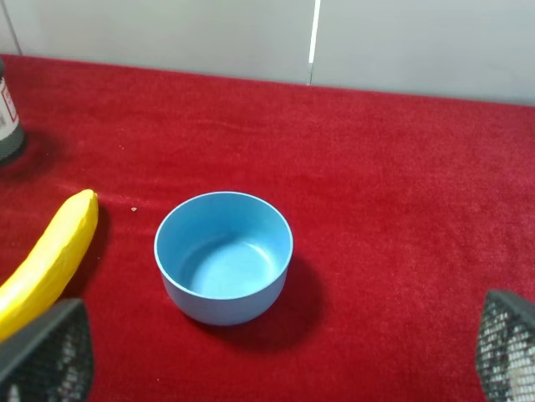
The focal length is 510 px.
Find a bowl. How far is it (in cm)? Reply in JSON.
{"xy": [223, 244], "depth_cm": 45.9}
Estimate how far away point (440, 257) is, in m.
0.478
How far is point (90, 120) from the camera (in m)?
0.589
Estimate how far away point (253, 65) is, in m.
0.670
